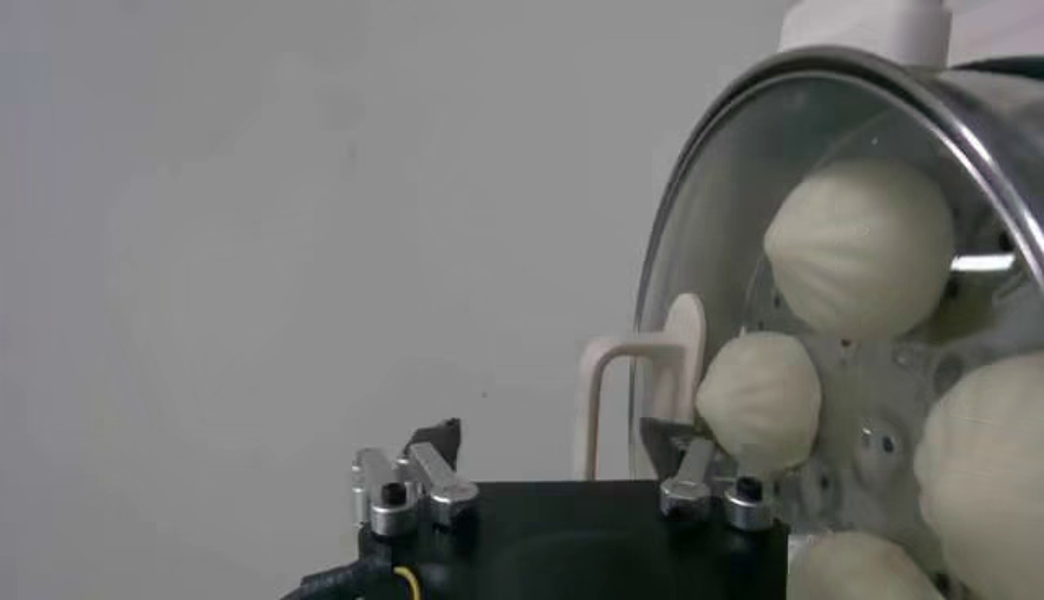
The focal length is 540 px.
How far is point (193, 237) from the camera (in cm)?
50.6
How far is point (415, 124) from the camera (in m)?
0.500
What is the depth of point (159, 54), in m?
0.491
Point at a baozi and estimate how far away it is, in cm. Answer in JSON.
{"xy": [860, 230], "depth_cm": 20.2}
